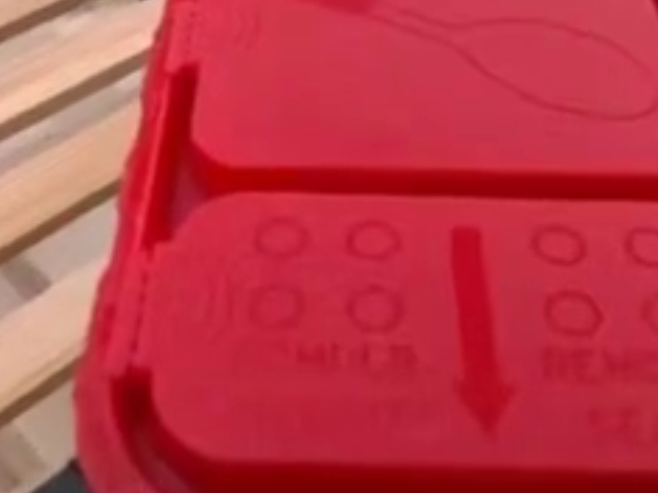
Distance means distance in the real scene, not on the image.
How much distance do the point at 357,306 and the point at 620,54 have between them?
0.034 meters

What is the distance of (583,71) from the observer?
7.3cm

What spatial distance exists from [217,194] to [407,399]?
0.023 m

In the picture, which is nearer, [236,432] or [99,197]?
[236,432]

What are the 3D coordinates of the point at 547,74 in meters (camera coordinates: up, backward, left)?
(0.014, -0.073, -0.017)

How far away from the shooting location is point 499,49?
75 mm

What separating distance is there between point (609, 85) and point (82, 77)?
5.20 inches

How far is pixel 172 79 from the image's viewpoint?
0.240ft

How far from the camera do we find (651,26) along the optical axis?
7.8 cm

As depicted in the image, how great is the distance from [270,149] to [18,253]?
3.94 inches

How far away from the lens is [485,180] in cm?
6.7

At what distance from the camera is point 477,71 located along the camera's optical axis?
7.3cm

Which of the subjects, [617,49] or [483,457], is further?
[617,49]

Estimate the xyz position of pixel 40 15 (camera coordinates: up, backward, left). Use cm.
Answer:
(4.8, -18.7, 6.0)

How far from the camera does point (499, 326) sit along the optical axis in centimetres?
5.8

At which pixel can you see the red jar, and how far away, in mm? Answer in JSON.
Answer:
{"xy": [474, 345], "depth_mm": 57}

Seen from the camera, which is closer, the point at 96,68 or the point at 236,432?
the point at 236,432

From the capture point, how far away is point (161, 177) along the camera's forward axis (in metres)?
0.069
